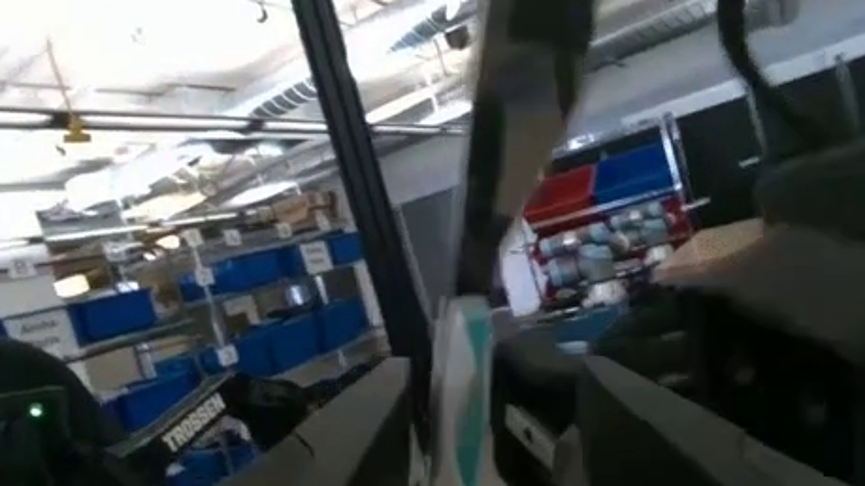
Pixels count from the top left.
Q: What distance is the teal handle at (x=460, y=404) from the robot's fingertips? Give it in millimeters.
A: 7 millimeters
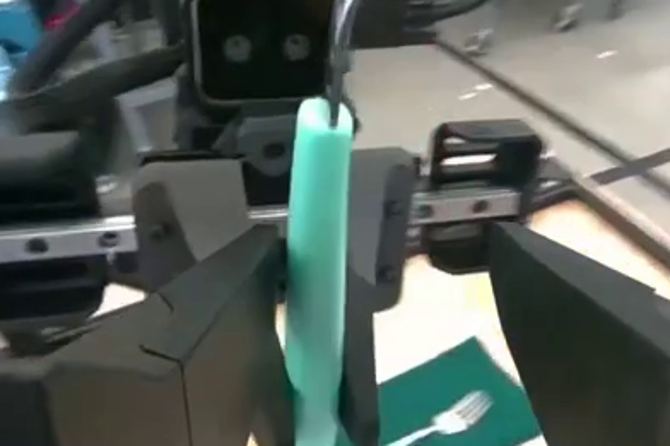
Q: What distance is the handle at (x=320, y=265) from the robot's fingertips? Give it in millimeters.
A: 15 millimeters
